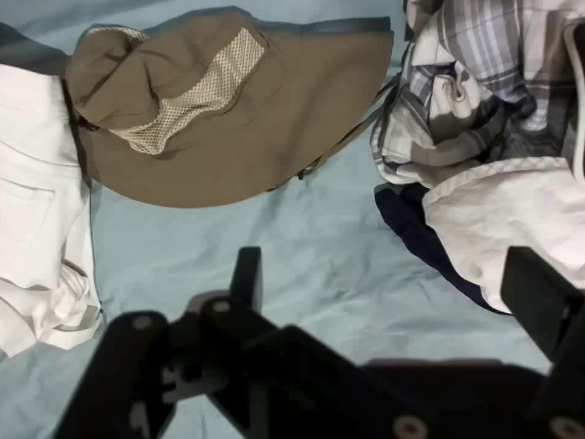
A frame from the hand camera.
I want to know how far the point at column 109, row 256 is from the camera.

approximately 22.6 inches

Identify whichever of the brown hat near column 250, row 116 and the point at column 417, row 378 lies farther from the camera.

the brown hat near column 250, row 116

Need depth of the point at column 417, row 192 from the camera.

approximately 18.7 inches

